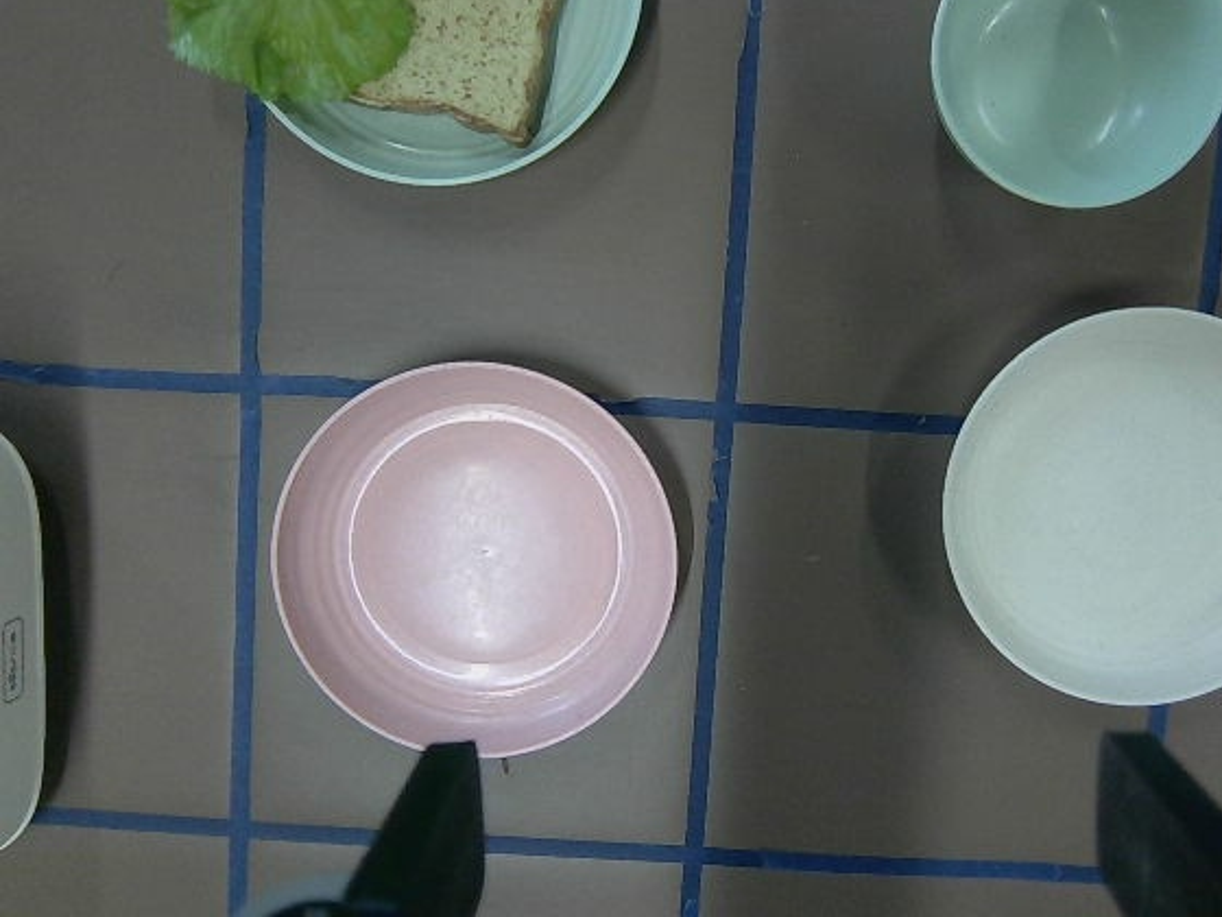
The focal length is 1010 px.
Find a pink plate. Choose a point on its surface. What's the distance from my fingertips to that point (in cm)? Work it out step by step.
Where the fingertips would meet: pixel (782, 760), depth ≈ 16.0 cm
Pink plate: pixel (472, 533), depth ≈ 52.6 cm
Ahead = object depth - fingertip depth = 52.6 - 16.0 = 36.6 cm
Right of the fingertips ≈ -13.3 cm
Down from the fingertips ≈ 1.4 cm
Total distance = sqrt(ahead^2 + right^2 + down^2) = sqrt(36.6^2 + (-13.3)^2 + 1.4^2) = 39.0 cm
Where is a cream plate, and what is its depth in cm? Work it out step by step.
Position in the image: (1142, 511)
Edges: (1143, 308), (1143, 704)
Apparent size = 704 - 308 = 396 px
Actual size ≈ 20.0 cm
Distance from the camera = focal length * actual size / apparent size = 1010 * 20.0 / 396 = 51.0 cm
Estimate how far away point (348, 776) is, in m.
0.540
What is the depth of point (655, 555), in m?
0.521
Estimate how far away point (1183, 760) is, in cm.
54.2
